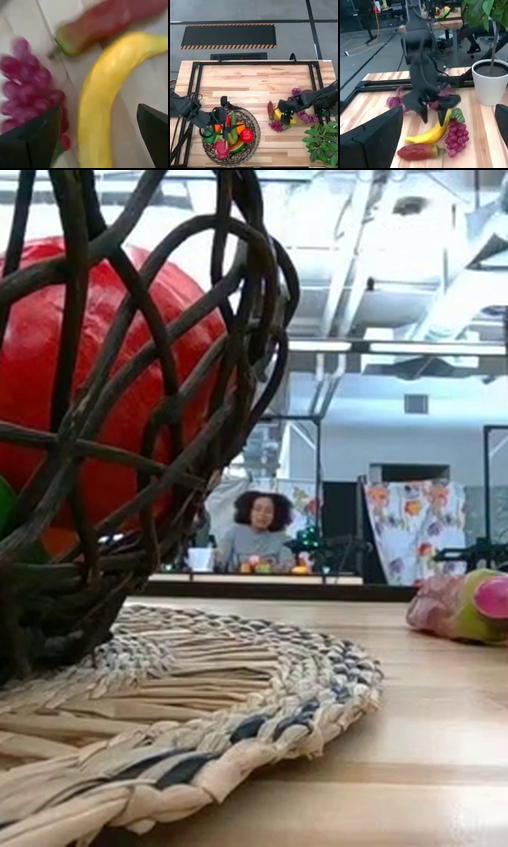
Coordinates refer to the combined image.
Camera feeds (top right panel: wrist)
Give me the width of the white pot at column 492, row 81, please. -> About 4.8in across.
